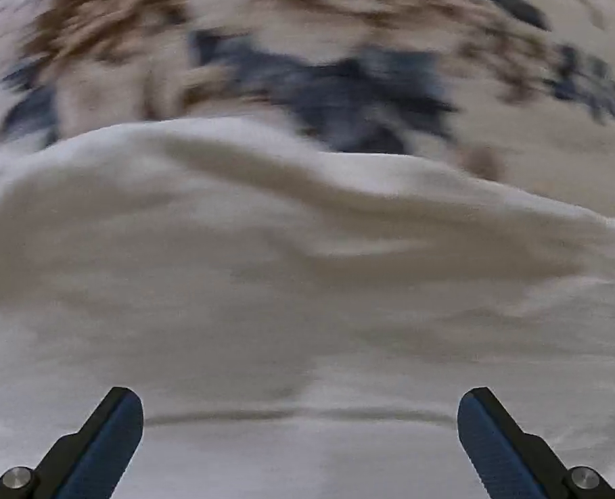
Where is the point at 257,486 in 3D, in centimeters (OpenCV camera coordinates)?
(-2.1, 9.9, 15.4)

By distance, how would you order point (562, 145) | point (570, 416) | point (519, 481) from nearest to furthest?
1. point (519, 481)
2. point (570, 416)
3. point (562, 145)

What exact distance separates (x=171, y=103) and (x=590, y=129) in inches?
9.91

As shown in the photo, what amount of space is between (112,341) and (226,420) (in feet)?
0.22

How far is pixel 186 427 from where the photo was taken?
16.6 cm

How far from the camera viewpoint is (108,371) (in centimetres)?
17.5

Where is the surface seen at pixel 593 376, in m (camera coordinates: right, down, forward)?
(0.146, 0.062, 0.167)

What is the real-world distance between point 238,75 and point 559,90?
19.4 cm

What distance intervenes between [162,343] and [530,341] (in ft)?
0.58

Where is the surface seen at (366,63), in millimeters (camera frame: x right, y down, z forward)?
(34, -106, 219)

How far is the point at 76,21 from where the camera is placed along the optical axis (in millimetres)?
250

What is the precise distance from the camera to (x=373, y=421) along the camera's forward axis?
0.17 m

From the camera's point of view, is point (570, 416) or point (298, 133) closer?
point (570, 416)

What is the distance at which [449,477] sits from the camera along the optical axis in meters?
0.15

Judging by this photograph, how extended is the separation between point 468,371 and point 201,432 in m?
0.12

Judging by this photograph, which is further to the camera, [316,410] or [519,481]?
[316,410]

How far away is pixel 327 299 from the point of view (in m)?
0.19

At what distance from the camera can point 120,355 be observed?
178mm

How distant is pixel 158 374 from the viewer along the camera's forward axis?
0.18 metres

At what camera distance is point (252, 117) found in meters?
0.21

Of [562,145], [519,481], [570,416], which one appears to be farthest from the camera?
[562,145]

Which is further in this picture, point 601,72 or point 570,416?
point 601,72

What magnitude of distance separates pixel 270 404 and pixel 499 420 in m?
0.11
